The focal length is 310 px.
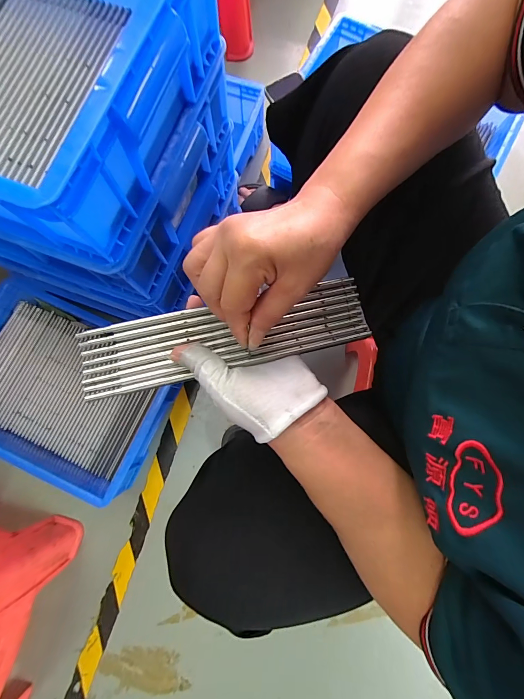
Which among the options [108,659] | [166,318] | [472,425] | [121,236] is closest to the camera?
[472,425]

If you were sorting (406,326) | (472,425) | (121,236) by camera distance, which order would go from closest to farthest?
(472,425) < (121,236) < (406,326)

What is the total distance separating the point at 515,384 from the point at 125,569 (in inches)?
29.66

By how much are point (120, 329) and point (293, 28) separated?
110.8 cm

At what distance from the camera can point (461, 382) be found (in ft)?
0.632

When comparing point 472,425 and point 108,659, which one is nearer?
point 472,425

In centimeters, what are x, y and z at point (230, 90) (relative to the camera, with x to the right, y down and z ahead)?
(-7.4, -59.9, 72.6)

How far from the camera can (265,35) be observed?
85.8 cm

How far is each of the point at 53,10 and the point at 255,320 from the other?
0.414m

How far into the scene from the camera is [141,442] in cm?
60.7

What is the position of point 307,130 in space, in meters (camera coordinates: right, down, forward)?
(0.055, -0.264, 0.380)

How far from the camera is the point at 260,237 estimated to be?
20.5 cm

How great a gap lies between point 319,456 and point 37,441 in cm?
64.5

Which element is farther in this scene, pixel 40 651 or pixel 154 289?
pixel 40 651

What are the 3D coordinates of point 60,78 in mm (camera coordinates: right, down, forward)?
(-210, -282, 327)

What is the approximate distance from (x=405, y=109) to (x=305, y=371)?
7.95 inches

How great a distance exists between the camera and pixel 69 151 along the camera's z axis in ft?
0.699

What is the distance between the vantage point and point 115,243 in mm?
305

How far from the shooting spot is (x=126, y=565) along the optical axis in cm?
63.5

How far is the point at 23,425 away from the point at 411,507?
2.360ft

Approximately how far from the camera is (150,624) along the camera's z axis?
0.616 meters

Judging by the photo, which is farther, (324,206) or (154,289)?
(154,289)

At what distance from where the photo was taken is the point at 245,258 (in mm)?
204
